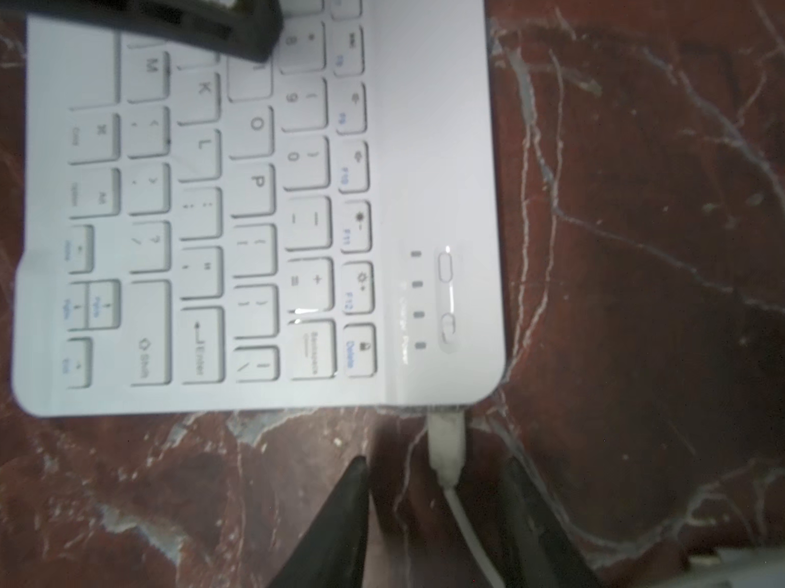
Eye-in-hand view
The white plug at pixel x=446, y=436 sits 3.8 in from the camera.
